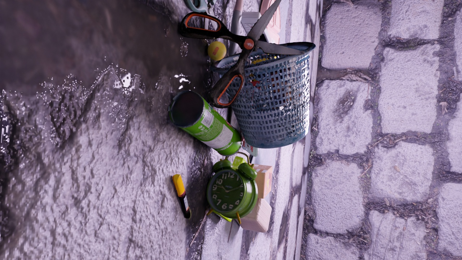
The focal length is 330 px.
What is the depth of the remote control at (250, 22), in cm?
93.0
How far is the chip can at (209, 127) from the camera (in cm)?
67.2
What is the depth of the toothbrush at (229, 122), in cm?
86.7
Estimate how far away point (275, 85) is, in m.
0.939
